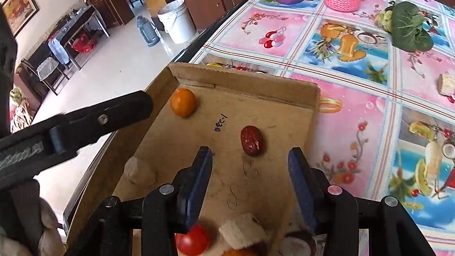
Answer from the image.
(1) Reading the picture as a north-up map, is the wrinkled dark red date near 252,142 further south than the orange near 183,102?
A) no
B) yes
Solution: B
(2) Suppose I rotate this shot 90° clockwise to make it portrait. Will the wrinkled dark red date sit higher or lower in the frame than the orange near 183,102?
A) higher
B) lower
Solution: B
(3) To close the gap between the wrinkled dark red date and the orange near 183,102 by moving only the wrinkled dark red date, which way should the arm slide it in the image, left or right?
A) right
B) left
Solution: B
